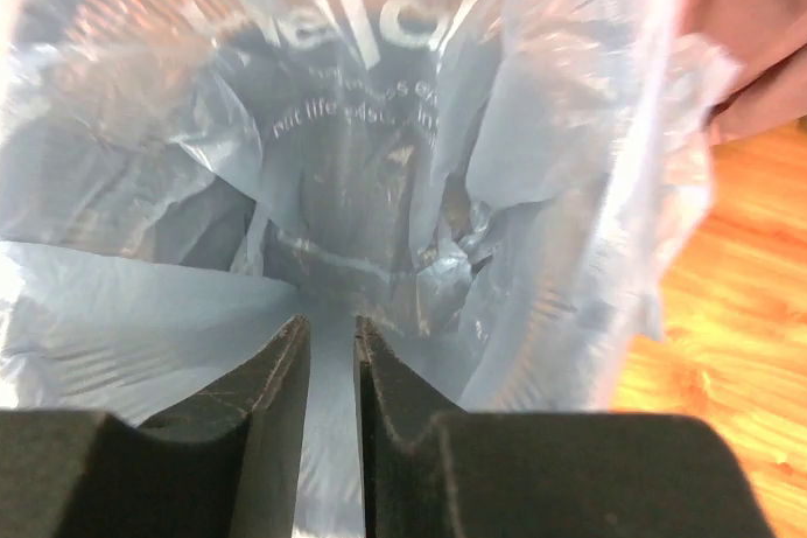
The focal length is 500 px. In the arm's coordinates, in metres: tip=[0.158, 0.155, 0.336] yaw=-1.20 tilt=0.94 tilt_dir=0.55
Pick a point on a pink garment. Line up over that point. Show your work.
Pink garment: pixel (745, 23)
Going straight down, the gripper lands at: (421, 305)
Error right in the picture ≈ 0.232 m
Error up in the picture ≈ 0.202 m
Picture right, in the arm's axes = (cos(yaw), sin(yaw)) = (cos(-1.20), sin(-1.20)) = (0.362, -0.932)
Picture up, in the arm's axes = (-sin(yaw), cos(yaw)) = (0.932, 0.362)
Move = error right * picture right + error up * picture up = 0.232 * (0.362, -0.932) + 0.202 * (0.932, 0.362) = (0.272, -0.143) m
Target = tip + move = (0.158, 0.155) + (0.272, -0.143) = (0.430, 0.012) m
Length of the move = sqrt(0.272^2 + (-0.143)^2) = 0.307 m
Lined up already (within 0.02 m)? 0.307 >= 0.02, so no
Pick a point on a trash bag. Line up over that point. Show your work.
Trash bag: pixel (240, 155)
Going straight down, the gripper lands at: (421, 305)
Error right in the picture ≈ -0.099 m
Error up in the picture ≈ 0.095 m
Picture right, in the arm's axes = (cos(yaw), sin(yaw)) = (cos(-1.20), sin(-1.20)) = (0.362, -0.932)
Picture up, in the arm's axes = (-sin(yaw), cos(yaw)) = (0.932, 0.362)
Move = error right * picture right + error up * picture up = -0.099 * (0.362, -0.932) + 0.095 * (0.932, 0.362) = (0.053, 0.127) m
Target = tip + move = (0.158, 0.155) + (0.053, 0.127) = (0.211, 0.282) m
Length of the move = sqrt(0.053^2 + 0.127^2) = 0.138 m
Lined up already (within 0.02 m)? 0.138 >= 0.02, so no
